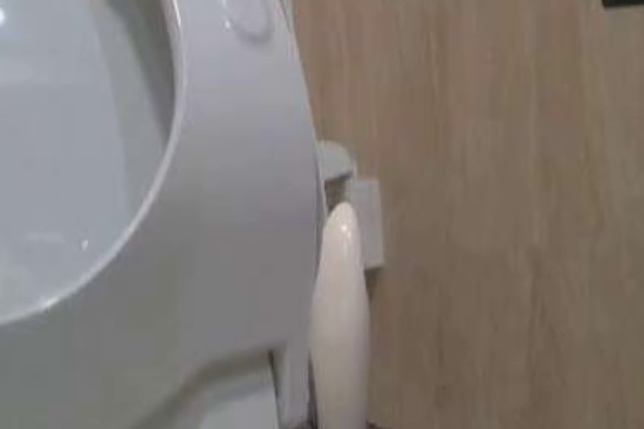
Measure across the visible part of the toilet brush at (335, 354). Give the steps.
Actual size ≈ 2.0 cm
Endpoints: (310, 354), (368, 354)
Size in the image = 368 - 310 = 58 px
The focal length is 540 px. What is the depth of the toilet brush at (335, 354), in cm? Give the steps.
Depth = focal length × actual size / size in the image = 540 × 2.0 / 58 = 18.6 cm
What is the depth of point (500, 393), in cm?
60.1
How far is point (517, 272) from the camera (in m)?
0.577
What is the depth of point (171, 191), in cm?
27.1
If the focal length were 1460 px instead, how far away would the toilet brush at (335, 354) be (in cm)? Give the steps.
Depth = focal length × actual size / size in the image = 1460 × 2.0 / 58 = 50.3 cm
